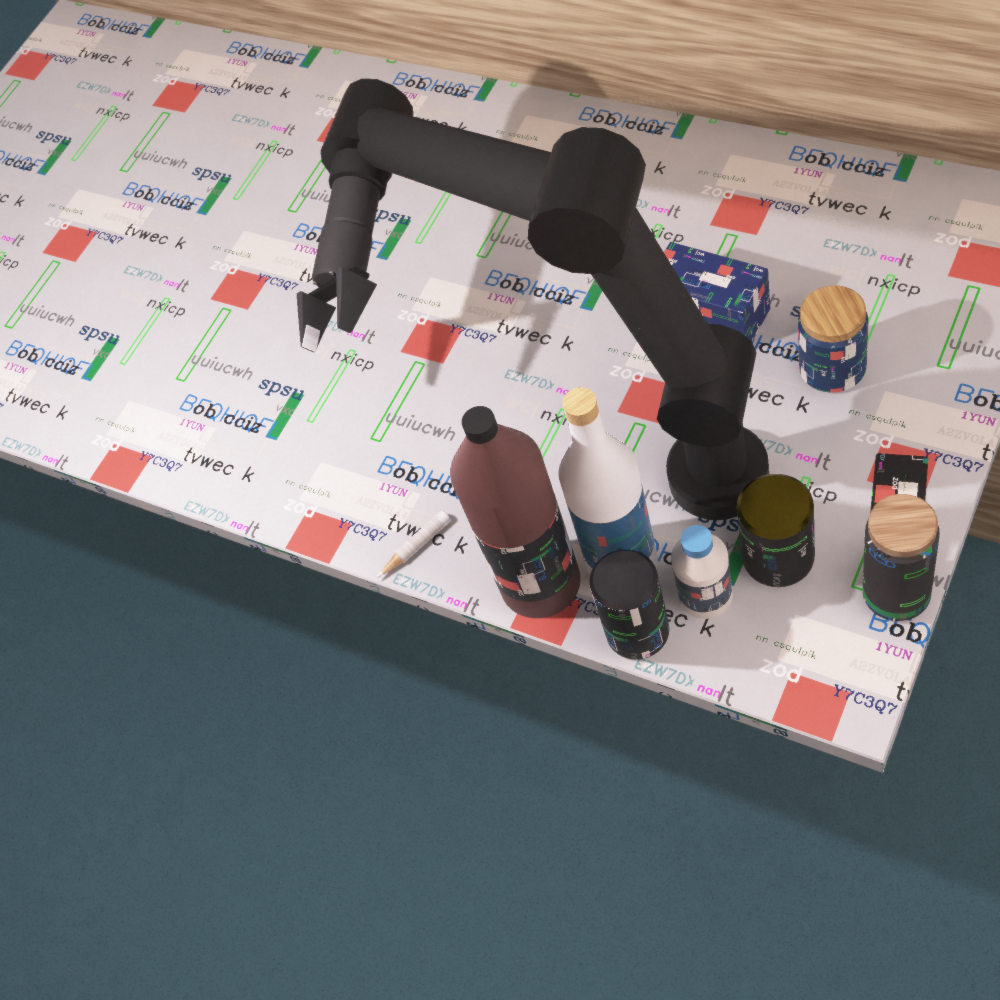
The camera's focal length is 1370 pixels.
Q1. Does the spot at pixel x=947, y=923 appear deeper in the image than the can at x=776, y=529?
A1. yes

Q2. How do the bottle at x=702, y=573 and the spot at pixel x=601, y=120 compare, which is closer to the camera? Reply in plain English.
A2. Going with the bottle at x=702, y=573.

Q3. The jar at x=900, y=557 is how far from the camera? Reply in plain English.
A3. Roughly 1.26m.

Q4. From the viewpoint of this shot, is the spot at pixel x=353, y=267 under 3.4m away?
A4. yes

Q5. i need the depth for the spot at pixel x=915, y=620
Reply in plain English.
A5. It's roughly 1.36m from the lens.

